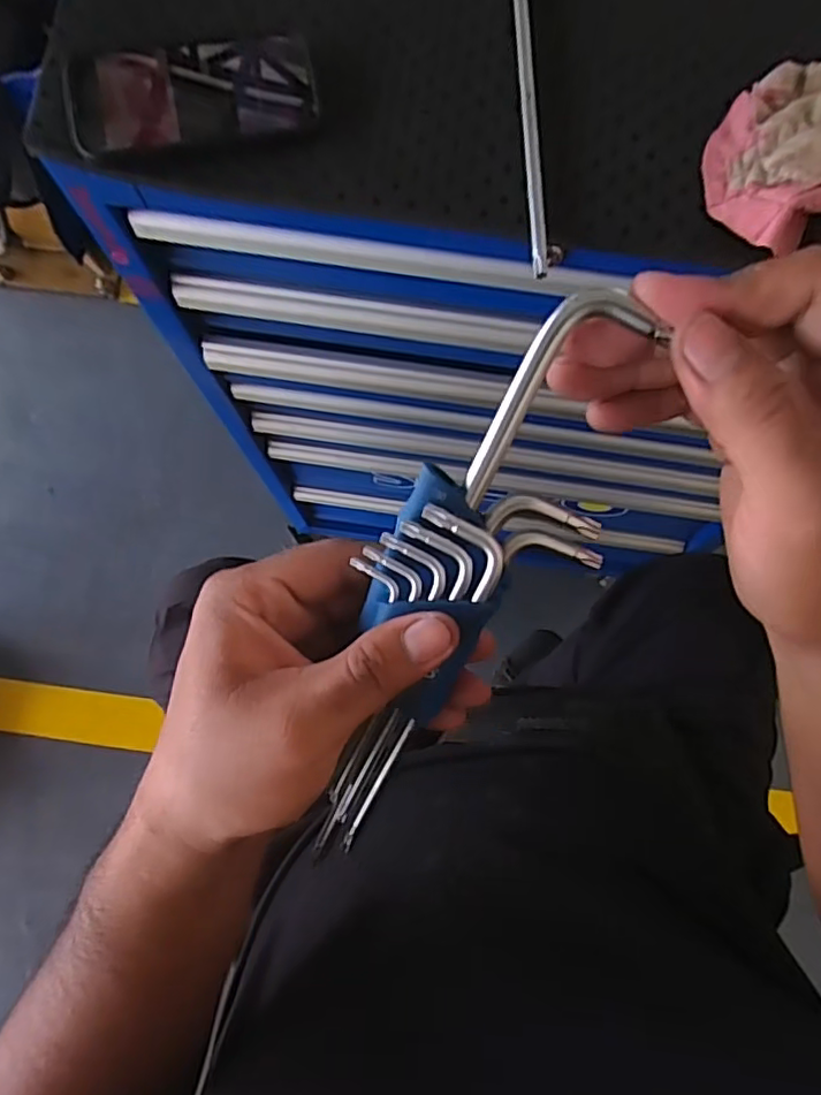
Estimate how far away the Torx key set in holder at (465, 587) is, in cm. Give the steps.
Endpoints: (597, 525), (319, 837)
Physical span ≈ 15.5 cm
Span in the image = √((597 - 319)² + (837 - 525)²) = 418 px
Focal length ≈ 660 px
Depth = focal length · physical span / span in the image = 660 · 15.5 / 418 = 24.5 cm
